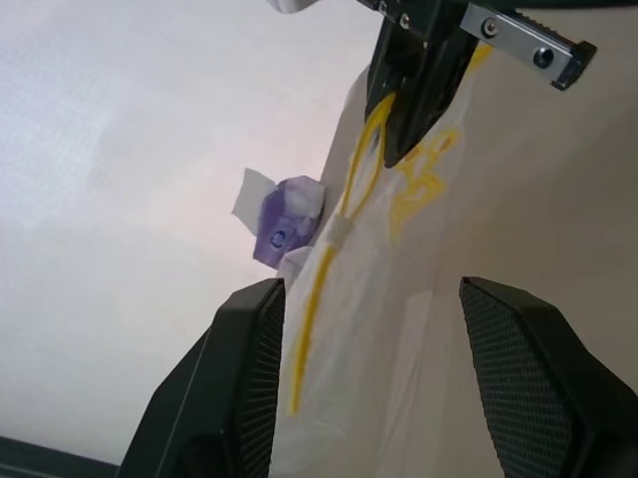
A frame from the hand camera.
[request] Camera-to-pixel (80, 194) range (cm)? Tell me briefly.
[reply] 80.9 centimetres, roughly.
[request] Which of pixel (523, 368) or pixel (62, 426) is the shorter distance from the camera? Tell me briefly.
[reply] pixel (523, 368)
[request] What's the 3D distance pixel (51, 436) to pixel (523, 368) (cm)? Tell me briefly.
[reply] Somewhere around 90.7 centimetres.
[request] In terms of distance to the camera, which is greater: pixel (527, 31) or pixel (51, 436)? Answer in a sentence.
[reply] That's pixel (51, 436).
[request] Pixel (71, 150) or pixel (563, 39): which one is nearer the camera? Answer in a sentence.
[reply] Pixel (563, 39) is the nearer one.
